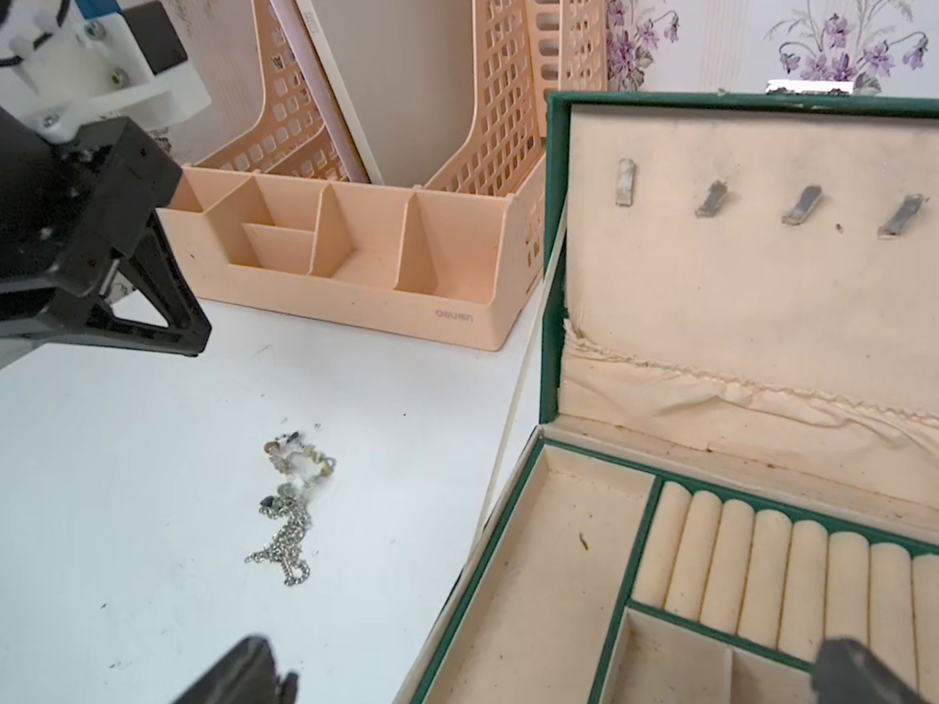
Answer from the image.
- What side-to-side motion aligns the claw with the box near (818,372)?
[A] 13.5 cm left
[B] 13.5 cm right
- B
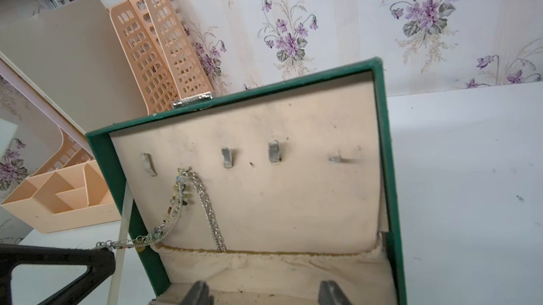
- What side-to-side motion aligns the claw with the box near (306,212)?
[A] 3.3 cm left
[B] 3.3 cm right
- B
